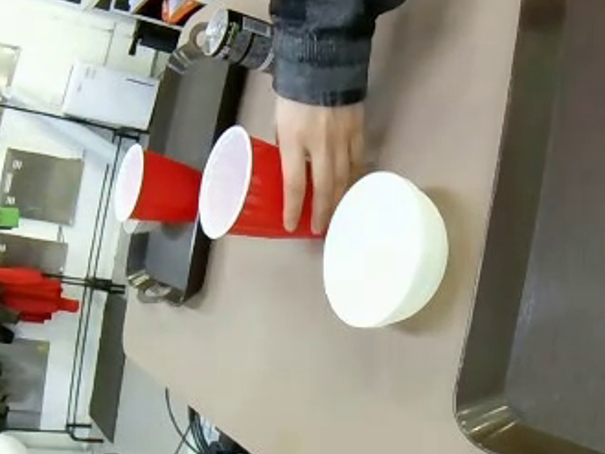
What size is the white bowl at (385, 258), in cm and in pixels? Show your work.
Physical size ≈ 10.7 cm
Opposite edges: (386, 173), (386, 324)
Size in the image = 324 − 173 = 151 px
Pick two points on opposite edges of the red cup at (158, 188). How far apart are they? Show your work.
Physical size ≈ 8.1 cm
Opposite edges: (158, 155), (158, 221)
Size in the image = 221 − 155 = 66 px
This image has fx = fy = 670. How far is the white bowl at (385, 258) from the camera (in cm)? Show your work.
Distance from the camera = focal length × physical size / size in the image = 670 × 10.7 / 151 = 47.5 cm
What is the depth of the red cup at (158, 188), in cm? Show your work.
Distance from the camera = focal length × physical size / size in the image = 670 × 8.1 / 66 = 82.2 cm
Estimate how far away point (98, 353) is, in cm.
424.1
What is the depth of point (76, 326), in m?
4.14
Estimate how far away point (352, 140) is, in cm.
52.3
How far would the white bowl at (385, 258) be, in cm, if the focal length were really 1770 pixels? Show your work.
Distance from the camera = focal length × physical size / size in the image = 1770 × 10.7 / 151 = 125.4 cm
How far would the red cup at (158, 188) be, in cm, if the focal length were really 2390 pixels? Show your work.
Distance from the camera = focal length × physical size / size in the image = 2390 × 8.1 / 66 = 293.3 cm
